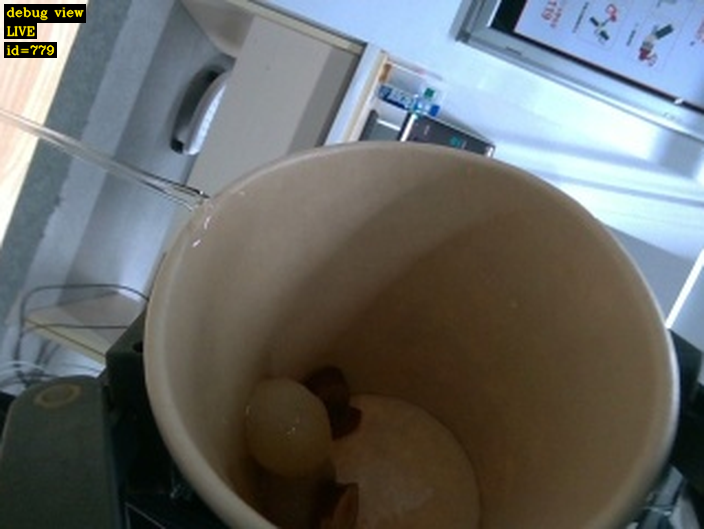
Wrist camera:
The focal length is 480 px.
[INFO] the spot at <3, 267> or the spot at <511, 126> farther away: the spot at <511, 126>
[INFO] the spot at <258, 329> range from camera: 0.1 m
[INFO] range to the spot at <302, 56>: 1.4 m
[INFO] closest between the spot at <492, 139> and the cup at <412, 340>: the cup at <412, 340>
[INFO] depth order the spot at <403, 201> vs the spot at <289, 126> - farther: the spot at <289, 126>
